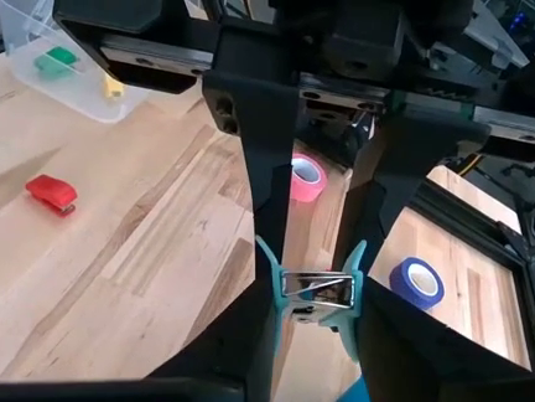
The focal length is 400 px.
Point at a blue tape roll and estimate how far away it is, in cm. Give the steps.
Pixel: (416, 284)
Opposite edges: (396, 267), (440, 299)
Size in the image = √((440 − 396)² + (299 − 267)²) = 54 px
Physical size ≈ 6.2 cm
Depth = focal length × physical size / size in the image = 400 × 6.2 / 54 = 45.9 cm
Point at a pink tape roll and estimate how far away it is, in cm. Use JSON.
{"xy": [310, 179], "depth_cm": 51.4}
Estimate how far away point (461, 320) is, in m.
0.50
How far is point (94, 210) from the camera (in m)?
0.36
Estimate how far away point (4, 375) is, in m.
0.26
